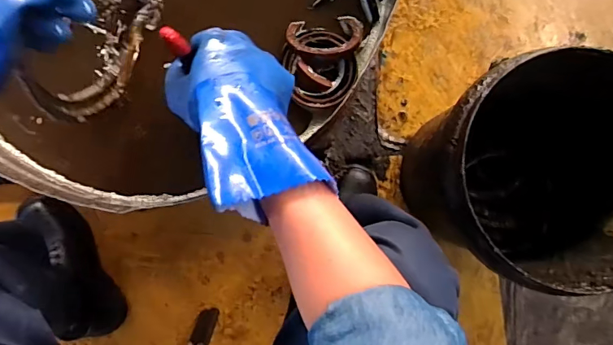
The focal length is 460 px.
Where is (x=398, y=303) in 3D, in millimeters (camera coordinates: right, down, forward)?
(66, 93, 330)

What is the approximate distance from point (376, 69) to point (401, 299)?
1.829 ft

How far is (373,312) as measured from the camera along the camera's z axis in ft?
1.065

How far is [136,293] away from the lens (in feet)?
2.667

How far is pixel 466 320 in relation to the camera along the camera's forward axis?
2.738ft

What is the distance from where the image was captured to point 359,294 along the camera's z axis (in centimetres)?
33.3

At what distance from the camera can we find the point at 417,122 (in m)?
0.815

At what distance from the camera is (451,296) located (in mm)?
404

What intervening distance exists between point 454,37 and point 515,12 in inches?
4.91

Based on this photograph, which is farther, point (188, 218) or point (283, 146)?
point (188, 218)

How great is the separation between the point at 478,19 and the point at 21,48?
0.734 m

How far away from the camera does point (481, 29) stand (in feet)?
2.717

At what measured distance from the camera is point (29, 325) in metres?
0.475

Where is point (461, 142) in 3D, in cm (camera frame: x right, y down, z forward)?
(17.6, -3.4, 52.2)

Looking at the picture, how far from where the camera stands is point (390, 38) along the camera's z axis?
0.824m

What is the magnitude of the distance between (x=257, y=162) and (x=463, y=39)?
62.0 cm

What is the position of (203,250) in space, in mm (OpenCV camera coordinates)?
(-179, 135, 815)

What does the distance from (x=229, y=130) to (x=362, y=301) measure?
15.8 cm

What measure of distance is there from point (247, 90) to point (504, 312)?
664 millimetres

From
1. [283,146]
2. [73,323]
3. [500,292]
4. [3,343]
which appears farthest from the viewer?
[500,292]

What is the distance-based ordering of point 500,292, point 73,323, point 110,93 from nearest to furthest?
point 110,93, point 73,323, point 500,292

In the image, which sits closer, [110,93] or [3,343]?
[3,343]

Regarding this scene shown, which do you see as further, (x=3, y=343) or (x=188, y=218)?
(x=188, y=218)
